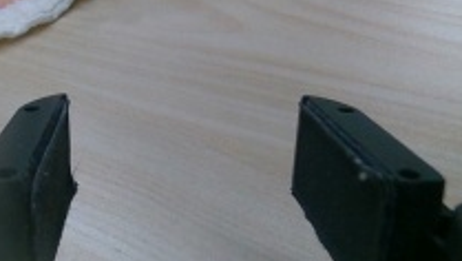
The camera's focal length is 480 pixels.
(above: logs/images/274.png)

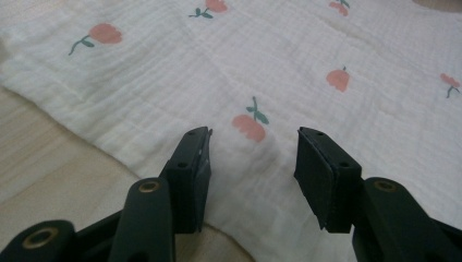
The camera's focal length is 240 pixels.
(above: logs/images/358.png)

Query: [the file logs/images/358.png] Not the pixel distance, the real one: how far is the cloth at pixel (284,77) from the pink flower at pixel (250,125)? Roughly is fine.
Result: 0.04 metres
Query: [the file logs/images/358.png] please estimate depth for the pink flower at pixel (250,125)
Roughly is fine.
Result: 0.13 metres
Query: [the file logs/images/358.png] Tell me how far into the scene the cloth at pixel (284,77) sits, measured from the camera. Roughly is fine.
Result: 0.15 metres
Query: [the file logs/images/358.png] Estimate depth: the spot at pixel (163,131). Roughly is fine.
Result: 0.12 metres
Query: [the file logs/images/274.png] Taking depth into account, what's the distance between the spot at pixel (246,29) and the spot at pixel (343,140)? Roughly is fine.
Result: 0.11 metres
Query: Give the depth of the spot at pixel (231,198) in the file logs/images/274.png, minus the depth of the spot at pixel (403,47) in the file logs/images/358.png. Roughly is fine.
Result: -0.04 metres
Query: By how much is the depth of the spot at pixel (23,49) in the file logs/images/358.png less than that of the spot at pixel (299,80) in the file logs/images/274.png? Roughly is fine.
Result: 0.05 metres
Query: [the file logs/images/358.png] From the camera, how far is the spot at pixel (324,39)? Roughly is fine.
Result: 0.17 metres
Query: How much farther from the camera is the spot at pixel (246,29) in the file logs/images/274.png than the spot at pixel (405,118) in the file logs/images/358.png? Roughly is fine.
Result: 0.04 metres
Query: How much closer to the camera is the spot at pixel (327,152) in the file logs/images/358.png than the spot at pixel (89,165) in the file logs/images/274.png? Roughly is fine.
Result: 0.07 metres
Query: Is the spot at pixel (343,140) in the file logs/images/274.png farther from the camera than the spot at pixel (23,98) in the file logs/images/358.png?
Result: no
